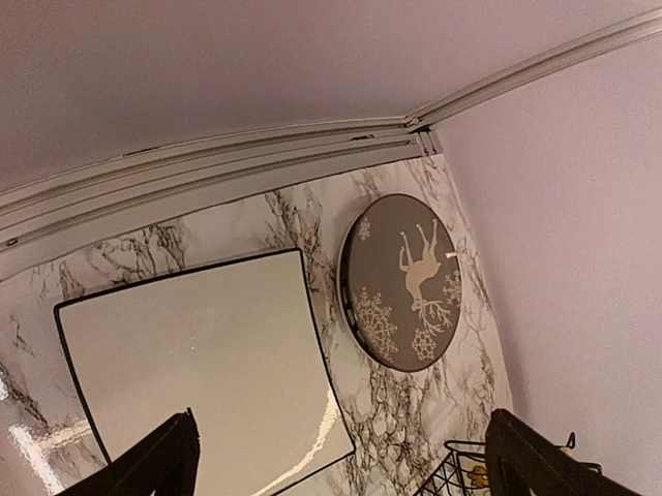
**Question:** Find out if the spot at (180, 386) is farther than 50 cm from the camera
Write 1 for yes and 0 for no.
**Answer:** 0

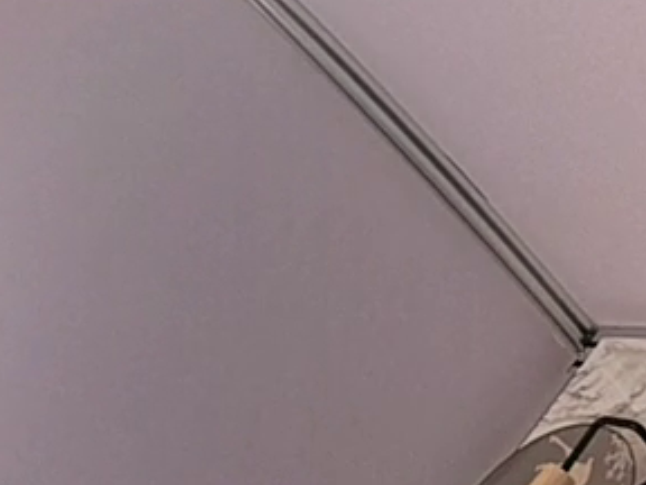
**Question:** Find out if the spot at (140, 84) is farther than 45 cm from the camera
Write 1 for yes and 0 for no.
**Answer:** 1

